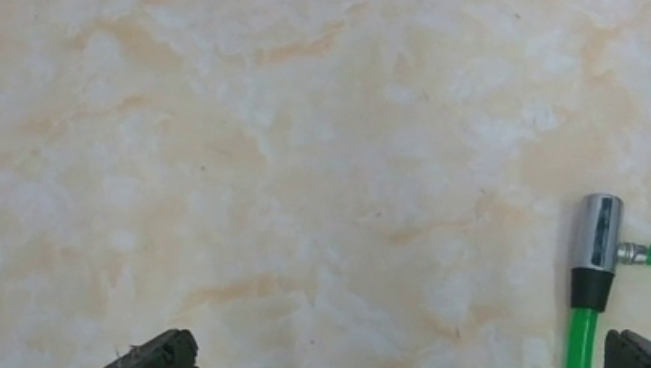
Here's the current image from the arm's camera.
what depth is the point at 74,140 at
Measure in mm. Leave out the unit.
430
how about the point at 433,147, is it farther than 960 millimetres from the camera
Reply YES or NO.
NO
How far back from the lens is the point at 558,243, in mm? Leave out the unit.
354
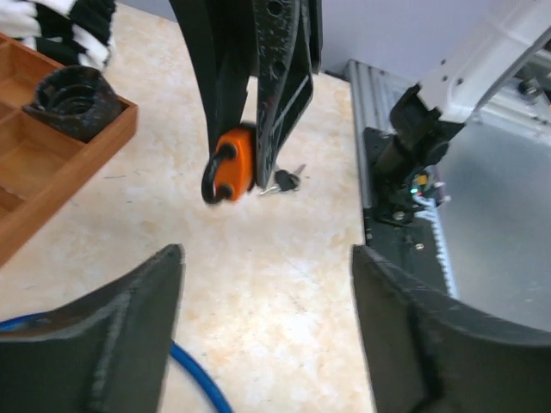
what depth is the point at 215,120 at
Measure in mm. Leave out the unit.
216
how about the point at 377,46, is it farther than 400 millimetres from the camera
Reply YES or NO.
YES
How far back from the lens is the point at 161,347, in mm? Leave out the unit.
119
